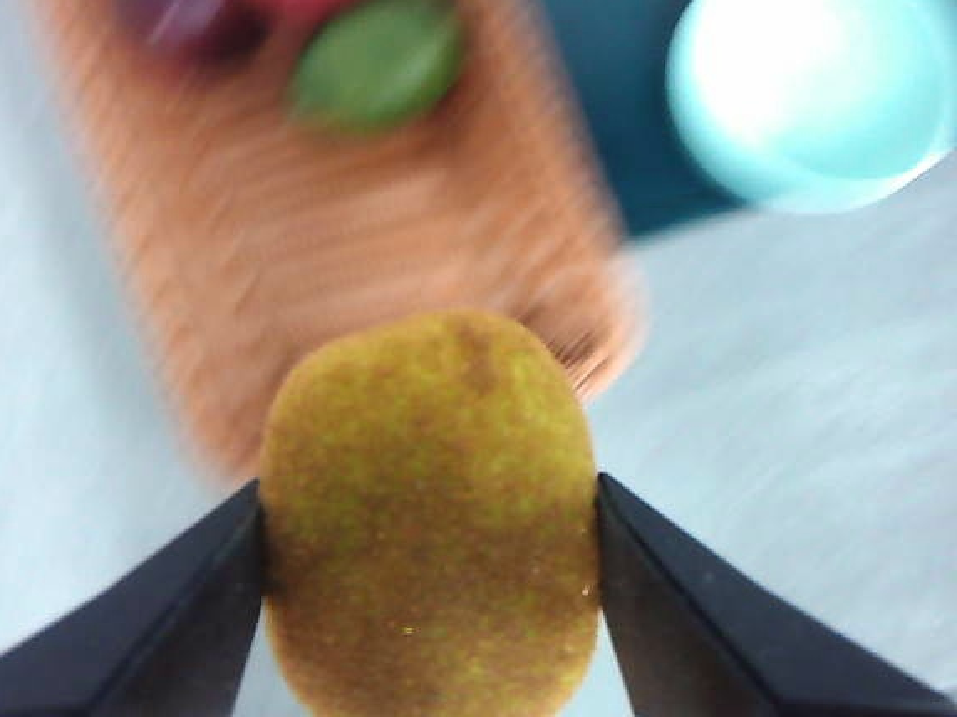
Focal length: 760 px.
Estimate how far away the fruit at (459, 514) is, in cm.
11.4
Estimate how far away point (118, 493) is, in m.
0.377
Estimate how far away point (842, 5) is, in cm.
35.3
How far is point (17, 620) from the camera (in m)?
0.375
